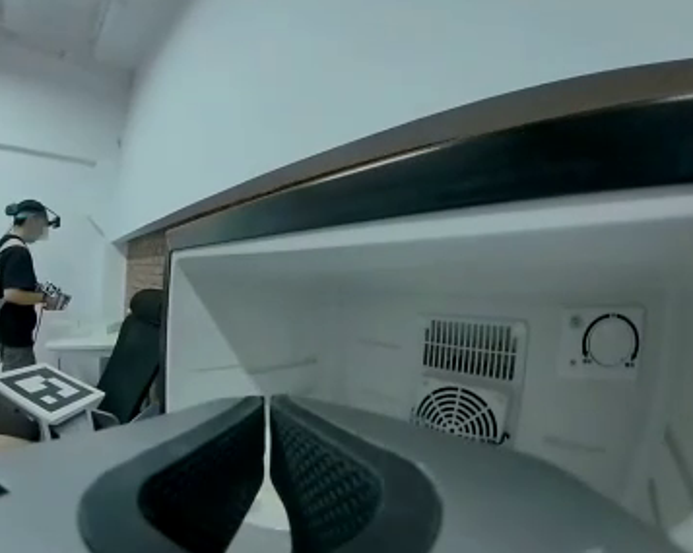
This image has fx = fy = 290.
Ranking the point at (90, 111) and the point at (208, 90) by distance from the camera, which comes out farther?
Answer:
the point at (90, 111)
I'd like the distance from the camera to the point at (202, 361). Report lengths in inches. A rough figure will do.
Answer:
10in
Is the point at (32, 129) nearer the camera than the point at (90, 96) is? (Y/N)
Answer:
Y
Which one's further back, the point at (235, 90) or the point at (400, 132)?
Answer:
the point at (235, 90)
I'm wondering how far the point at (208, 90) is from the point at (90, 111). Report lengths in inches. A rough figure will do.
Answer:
82in
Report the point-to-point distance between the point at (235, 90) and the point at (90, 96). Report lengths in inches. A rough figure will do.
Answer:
93in
